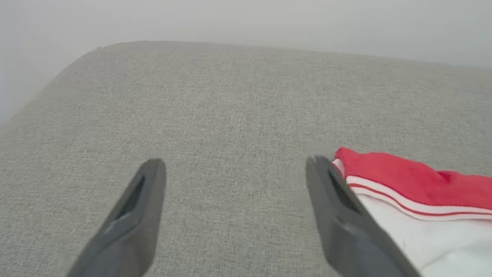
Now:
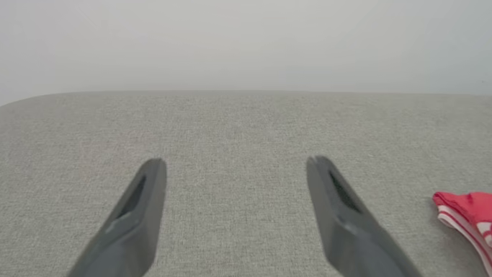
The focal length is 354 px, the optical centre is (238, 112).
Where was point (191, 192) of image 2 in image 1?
[282, 139]
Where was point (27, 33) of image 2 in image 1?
out of view
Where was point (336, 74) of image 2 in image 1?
[422, 45]
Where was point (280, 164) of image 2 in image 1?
[370, 123]
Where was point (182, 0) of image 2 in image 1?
out of view
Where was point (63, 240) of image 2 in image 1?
[166, 166]
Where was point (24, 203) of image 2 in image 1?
[129, 131]
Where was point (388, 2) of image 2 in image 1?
out of view
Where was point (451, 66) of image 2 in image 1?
out of view
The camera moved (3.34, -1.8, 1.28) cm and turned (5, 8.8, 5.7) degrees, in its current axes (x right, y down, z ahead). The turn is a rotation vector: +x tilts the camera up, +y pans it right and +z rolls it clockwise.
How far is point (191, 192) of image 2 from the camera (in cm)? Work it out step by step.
Same point in image 1: (282, 139)
Lens distortion: small
Corrected for the turn = (282, 139) rotated by (-5, -8.8, -5.7) degrees = (232, 168)
Disparity in x = 232 − 191 = 41 px
Pixels from centre = 232 − 238 = -6 px
Depth = (focal length × move right − pixels from centre × move ahead) ÷ disparity = (354 × 3.34 − (-6) × 1.28) ÷ 41 = (1182.36 − (-7.68)) ÷ 41 = 1190.04 ÷ 41 = 29.0 cm
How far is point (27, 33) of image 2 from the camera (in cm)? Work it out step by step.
Same point in image 1: out of view, so can't triangulate
Estimated depth ≈ 61.9 cm
